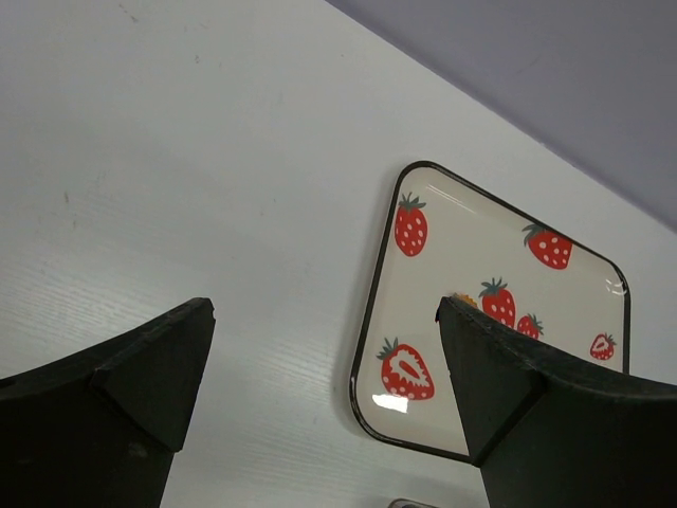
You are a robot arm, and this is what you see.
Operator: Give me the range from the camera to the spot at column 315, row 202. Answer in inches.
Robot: Depth: 14.3 inches.
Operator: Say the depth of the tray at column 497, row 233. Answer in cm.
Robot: Somewhere near 44.7 centimeters.
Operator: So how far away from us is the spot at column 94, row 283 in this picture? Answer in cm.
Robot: Close to 27.9 centimeters.
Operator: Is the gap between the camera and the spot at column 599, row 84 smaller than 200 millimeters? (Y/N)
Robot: N
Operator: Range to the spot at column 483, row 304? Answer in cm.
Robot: Roughly 42.0 centimeters.
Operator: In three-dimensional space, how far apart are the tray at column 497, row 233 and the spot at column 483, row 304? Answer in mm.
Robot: About 82 millimeters.
